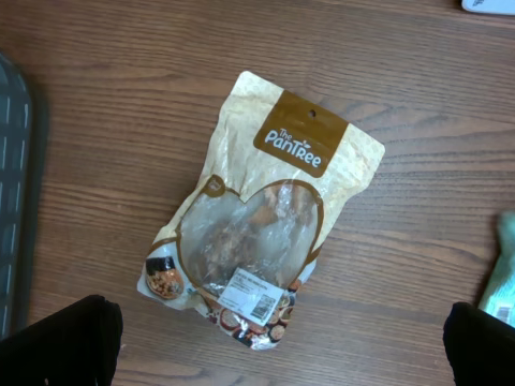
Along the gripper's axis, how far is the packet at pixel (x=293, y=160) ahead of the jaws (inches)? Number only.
9

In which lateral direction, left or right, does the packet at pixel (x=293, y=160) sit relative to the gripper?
right

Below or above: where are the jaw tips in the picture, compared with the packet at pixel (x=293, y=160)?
below

